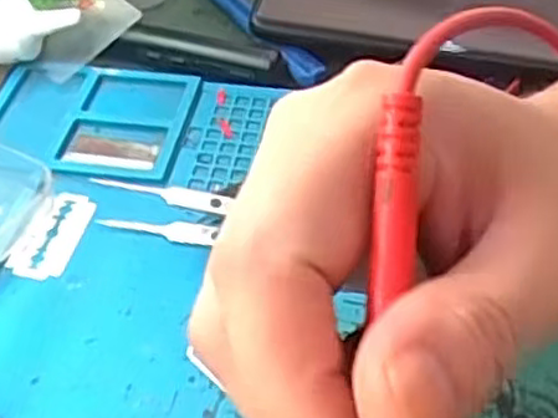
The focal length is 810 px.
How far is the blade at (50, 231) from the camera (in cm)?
30.9
